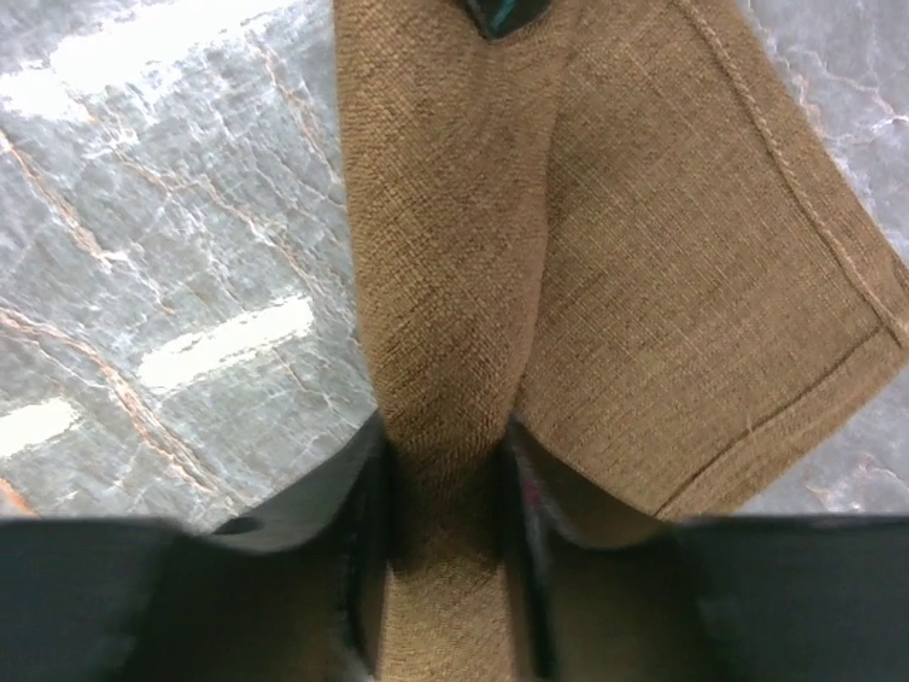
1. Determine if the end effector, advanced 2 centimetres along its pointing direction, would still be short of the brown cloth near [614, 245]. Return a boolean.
true
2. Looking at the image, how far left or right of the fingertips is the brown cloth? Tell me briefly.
4 centimetres to the right.
